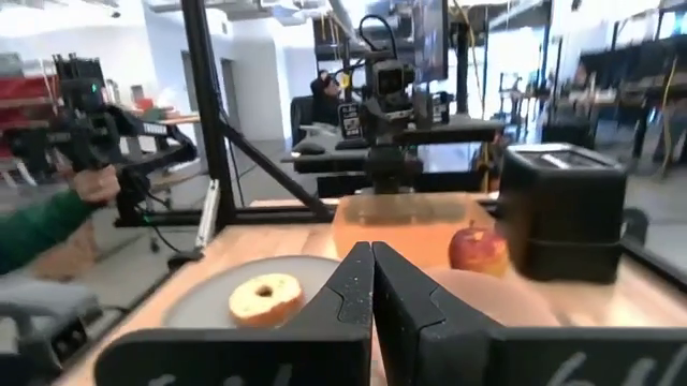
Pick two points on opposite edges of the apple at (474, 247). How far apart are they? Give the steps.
Real size ≈ 7.2 cm
Edge pixels: (449, 243), (506, 253)
Size in pixels = √((506 - 449)² + (253 - 243)²) = 58 px
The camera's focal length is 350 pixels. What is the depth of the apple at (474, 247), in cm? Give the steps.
Depth = focal length · real size / size in pixels = 350 · 7.2 / 58 = 43.4 cm
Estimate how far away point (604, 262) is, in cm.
46.8
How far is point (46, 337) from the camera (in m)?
0.357
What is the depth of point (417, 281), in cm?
7.6
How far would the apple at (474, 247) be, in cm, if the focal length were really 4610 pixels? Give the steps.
Depth = focal length · real size / size in pixels = 4610 · 7.2 / 58 = 572.3 cm
